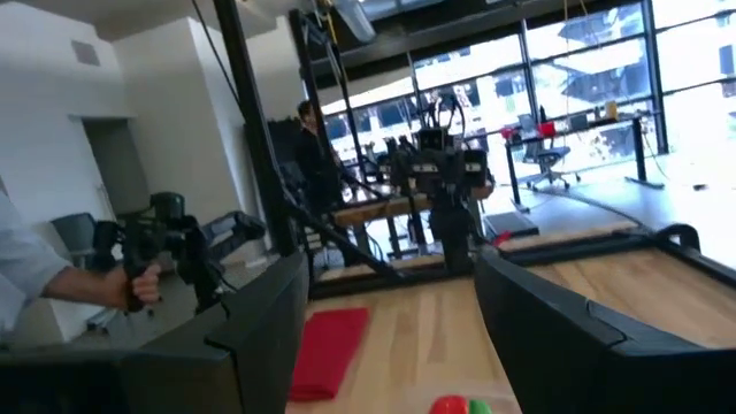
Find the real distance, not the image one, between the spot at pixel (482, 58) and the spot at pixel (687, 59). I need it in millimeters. Approximately 2195 millimeters.
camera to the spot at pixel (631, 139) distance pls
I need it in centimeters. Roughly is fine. Close to 425 centimeters.
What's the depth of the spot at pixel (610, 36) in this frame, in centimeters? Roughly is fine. 428 centimeters.
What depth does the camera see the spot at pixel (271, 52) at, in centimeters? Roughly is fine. 451 centimeters, roughly.
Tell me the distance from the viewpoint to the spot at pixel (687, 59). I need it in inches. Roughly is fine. The spot at pixel (687, 59) sits about 162 inches away.
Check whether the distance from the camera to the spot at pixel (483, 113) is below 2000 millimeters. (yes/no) No.
